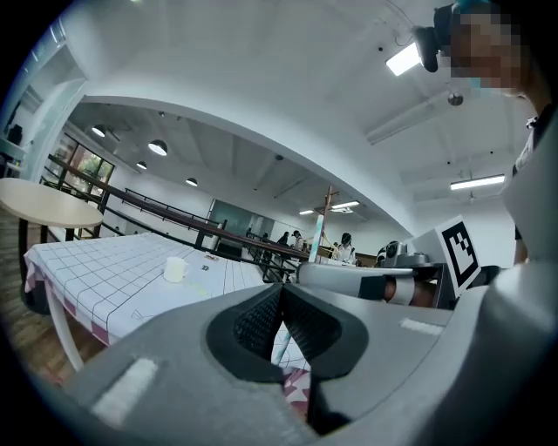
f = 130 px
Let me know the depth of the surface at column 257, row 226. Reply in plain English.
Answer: From where the picture was taken, the surface at column 257, row 226 is about 6.07 meters away.
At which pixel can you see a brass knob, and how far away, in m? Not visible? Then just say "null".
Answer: null
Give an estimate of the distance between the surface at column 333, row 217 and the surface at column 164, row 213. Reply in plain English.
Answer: A straight line from the surface at column 333, row 217 to the surface at column 164, row 213 would be 5.94 meters long.
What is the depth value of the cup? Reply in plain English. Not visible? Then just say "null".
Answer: The cup appears at a camera distance of 0.44 meters.
